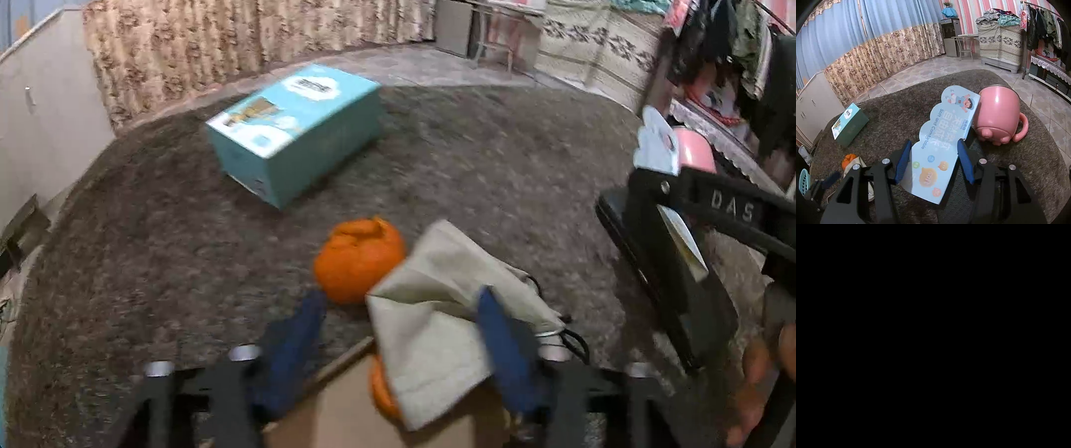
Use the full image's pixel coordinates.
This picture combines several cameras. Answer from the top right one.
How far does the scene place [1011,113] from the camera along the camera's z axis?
0.351 feet

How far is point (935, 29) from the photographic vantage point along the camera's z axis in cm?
201.7

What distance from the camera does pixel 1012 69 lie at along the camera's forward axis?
1.28m

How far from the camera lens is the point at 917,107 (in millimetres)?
232

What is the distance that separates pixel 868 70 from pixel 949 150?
2.26 metres

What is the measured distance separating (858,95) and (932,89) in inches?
86.76

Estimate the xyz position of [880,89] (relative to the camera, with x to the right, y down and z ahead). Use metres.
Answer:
(-0.971, -0.423, 1.707)

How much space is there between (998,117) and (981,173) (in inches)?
3.10

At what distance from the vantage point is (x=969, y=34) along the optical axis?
5.211 feet

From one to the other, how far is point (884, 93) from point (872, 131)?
152.1cm

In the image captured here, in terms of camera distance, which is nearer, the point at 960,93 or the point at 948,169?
the point at 948,169

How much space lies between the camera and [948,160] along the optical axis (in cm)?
10.2

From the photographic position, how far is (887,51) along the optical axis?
1753 mm

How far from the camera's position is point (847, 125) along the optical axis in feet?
0.62

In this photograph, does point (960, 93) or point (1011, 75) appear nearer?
point (960, 93)

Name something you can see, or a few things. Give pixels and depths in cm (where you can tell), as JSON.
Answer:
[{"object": "smooth pink mug", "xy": [998, 119], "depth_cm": 11.3}, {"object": "floral curtain", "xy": [882, 58], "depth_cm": 177.0}, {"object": "light-blue mesh basket", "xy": [803, 181]}]

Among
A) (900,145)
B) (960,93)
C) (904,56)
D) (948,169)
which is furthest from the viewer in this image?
(904,56)

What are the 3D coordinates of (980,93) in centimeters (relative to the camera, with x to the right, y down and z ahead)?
(7.3, -3.1, 15.3)
